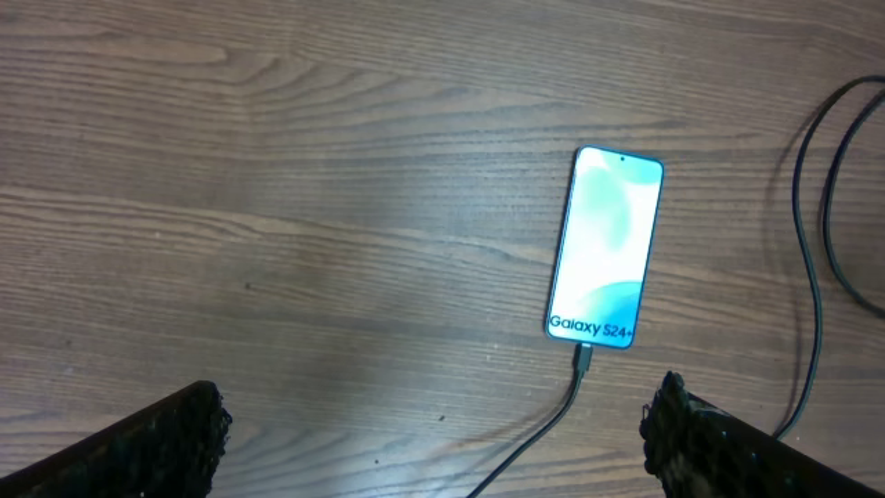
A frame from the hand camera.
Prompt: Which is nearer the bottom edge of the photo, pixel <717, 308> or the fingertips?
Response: The fingertips

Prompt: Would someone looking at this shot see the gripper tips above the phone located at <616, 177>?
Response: No

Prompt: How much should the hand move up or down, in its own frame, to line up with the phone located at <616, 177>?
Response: Down by 0.036 meters

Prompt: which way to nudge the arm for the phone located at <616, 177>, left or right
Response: Right

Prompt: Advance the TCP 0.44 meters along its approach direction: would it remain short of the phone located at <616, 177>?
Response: No

